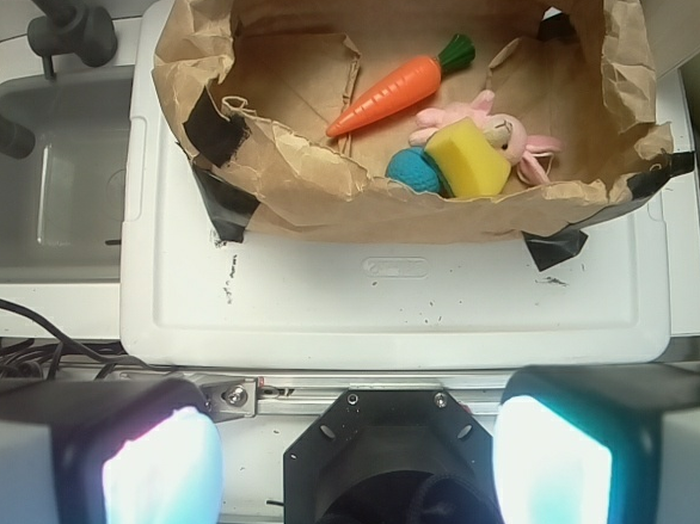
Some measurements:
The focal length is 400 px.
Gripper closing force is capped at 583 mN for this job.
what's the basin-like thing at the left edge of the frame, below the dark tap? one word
Sink
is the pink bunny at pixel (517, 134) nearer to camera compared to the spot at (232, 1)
Nope
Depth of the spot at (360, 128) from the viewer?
29.1 centimeters
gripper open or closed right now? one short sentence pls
The gripper is open, with a wide gap between the two fingers.
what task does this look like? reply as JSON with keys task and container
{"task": "picking or placing toys", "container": "brown paper bag"}
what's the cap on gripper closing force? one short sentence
The gripper closing force is capped at 583 mN.
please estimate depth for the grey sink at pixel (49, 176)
30.8 centimeters
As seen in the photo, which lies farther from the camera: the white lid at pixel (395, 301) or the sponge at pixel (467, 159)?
The white lid
